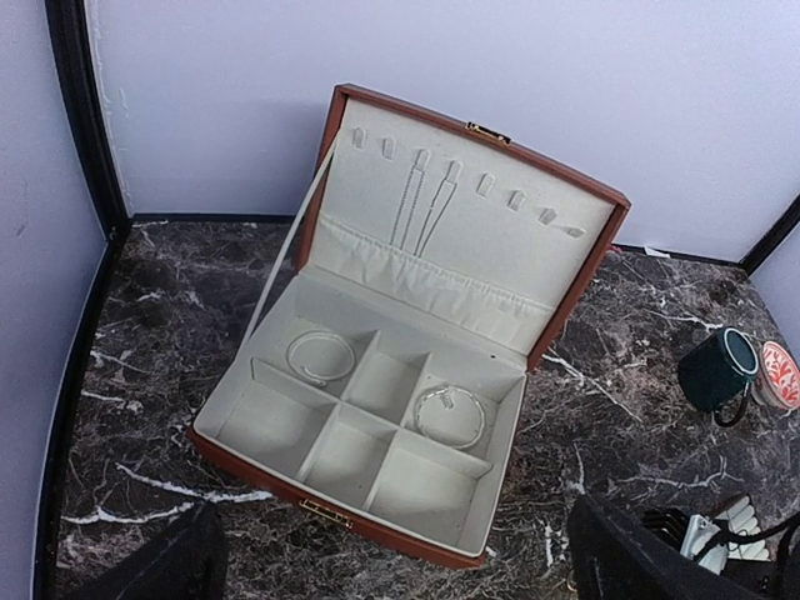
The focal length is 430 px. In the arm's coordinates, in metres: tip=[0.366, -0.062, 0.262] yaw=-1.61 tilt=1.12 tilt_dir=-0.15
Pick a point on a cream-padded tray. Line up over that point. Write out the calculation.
Cream-padded tray: pixel (343, 440)
Going straight down, the gripper lands at: (327, 576)
Offset right in the image ≈ 0.007 m
Offset up in the image ≈ 0.115 m
Image right, in the arm's axes = (cos(yaw), sin(yaw)) = (cos(-1.61), sin(-1.61)) = (-0.039, -0.999)
Image up, in the arm's axes = (-sin(yaw), cos(yaw)) = (0.999, -0.039)
Move = offset right × image right + offset up × image up = 0.007 × (-0.039, -0.999) + 0.115 × (0.999, -0.039) = (0.115, -0.011) m
Target = tip + move = (0.366, -0.062) + (0.115, -0.011) = (0.481, -0.073) m
Length of the move = √(0.115² + (-0.011)²) = 0.116 m
Already lined up (within 0.02 m)? 0.116 ≥ 0.02, so no
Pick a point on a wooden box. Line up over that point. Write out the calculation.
Wooden box: pixel (454, 244)
Going straight down, the gripper lands at: (327, 576)
Offset right in the image ≈ 0.076 m
Offset up in the image ≈ 0.236 m
Image right, in the arm's axes = (cos(yaw), sin(yaw)) = (cos(-1.61), sin(-1.61)) = (-0.039, -0.999)
Image up, in the arm's axes = (-sin(yaw), cos(yaw)) = (0.999, -0.039)
Move = offset right × image right + offset up × image up = 0.076 × (-0.039, -0.999) + 0.236 × (0.999, -0.039) = (0.233, -0.085) m
Target = tip + move = (0.366, -0.062) + (0.233, -0.085) = (0.599, -0.147) m
Length of the move = √(0.233² + (-0.085)²) = 0.248 m
Already lined up (within 0.02 m)? 0.248 ≥ 0.02, so no
